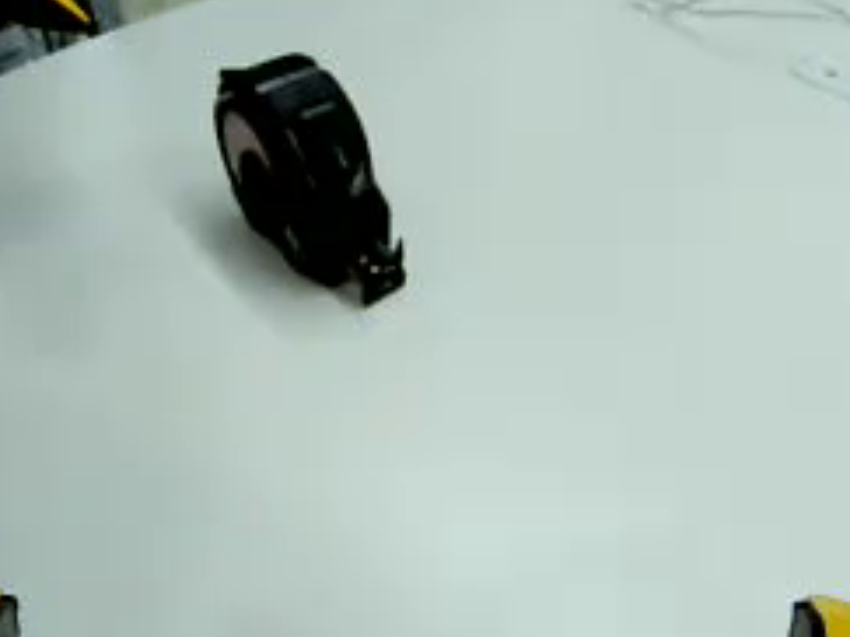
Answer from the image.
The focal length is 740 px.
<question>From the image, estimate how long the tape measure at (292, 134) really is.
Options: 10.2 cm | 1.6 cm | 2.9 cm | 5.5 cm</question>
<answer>10.2 cm</answer>
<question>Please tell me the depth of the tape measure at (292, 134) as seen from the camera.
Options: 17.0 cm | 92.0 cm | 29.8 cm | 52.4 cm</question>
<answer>29.8 cm</answer>
